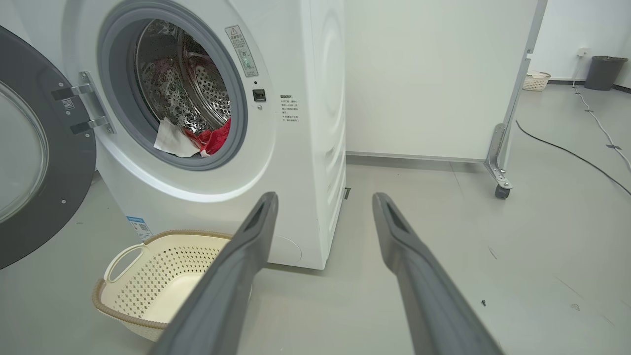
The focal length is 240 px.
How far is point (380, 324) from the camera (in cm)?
48.0
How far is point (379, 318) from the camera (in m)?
0.491
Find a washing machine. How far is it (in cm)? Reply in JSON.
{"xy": [305, 148], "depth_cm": 43.2}
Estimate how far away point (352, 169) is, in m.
1.084
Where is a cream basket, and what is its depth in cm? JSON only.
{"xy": [157, 281], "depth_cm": 58.4}
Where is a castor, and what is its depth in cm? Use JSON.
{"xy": [500, 189], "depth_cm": 78.3}
